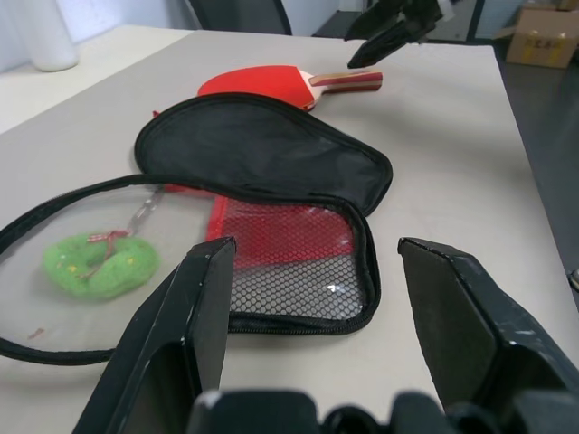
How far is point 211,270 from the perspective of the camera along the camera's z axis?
7.4 cm

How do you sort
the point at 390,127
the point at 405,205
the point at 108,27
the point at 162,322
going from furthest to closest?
the point at 108,27 > the point at 390,127 > the point at 405,205 > the point at 162,322

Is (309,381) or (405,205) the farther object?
(405,205)

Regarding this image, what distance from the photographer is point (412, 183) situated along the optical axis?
32.3 cm

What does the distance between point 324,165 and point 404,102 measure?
18.0 cm

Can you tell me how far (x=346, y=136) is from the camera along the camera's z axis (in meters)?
0.379

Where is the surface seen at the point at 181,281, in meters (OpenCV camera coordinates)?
(-0.021, 0.012, 0.070)

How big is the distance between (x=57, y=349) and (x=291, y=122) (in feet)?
0.990

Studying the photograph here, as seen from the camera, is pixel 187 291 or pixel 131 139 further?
pixel 131 139

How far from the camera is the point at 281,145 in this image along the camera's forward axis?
1.212 feet

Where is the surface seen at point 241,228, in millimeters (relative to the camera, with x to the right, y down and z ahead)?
(-36, 7, 267)

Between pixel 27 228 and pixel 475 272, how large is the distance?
0.311 m

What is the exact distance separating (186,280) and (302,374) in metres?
0.142

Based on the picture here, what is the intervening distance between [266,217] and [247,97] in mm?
200

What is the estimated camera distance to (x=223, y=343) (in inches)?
3.24

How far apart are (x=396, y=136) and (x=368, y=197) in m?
0.119

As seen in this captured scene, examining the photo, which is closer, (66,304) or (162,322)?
(162,322)

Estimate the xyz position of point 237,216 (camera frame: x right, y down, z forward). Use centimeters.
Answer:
(-4.0, -0.2, 27.7)

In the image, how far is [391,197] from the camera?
1.007ft

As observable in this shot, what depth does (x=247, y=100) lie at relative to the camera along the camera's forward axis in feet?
1.361

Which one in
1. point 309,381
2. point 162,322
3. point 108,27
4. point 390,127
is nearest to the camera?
point 162,322

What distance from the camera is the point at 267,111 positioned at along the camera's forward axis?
1.346ft

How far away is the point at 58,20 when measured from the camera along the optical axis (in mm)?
606
